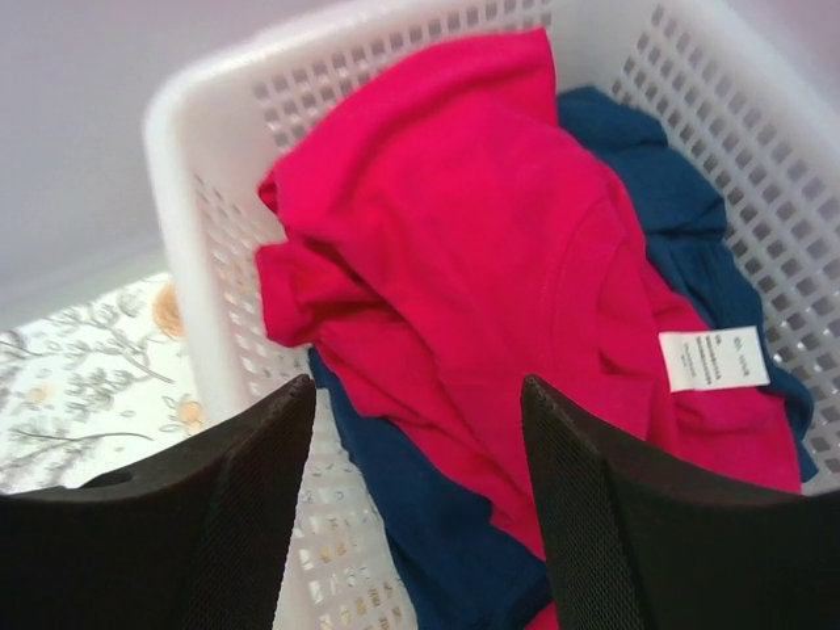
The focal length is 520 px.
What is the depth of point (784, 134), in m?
0.21
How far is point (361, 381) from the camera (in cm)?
22.0
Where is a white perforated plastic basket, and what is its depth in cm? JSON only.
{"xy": [684, 59], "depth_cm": 23.0}
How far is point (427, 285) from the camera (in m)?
0.21
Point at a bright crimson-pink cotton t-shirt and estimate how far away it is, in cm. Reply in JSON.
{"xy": [462, 256], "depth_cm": 20.5}
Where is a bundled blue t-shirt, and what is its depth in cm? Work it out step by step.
Location: (680, 210)
Edge pixels: (594, 89), (810, 419)
Size in the image = √((810 − 594)² + (419 − 89)²) = 394 px
Actual size ≈ 18.2 cm
Depth = focal length × actual size ÷ size in the image = 520 × 18.2 ÷ 394 = 24.0 cm
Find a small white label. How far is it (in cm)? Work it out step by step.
Location: (715, 360)
Edge pixels: (712, 330), (716, 388)
Size in the image = √((716 − 712)² + (388 − 330)²) = 58 px
Actual size ≈ 2.4 cm
Depth = focal length × actual size ÷ size in the image = 520 × 2.4 ÷ 58 = 21.5 cm
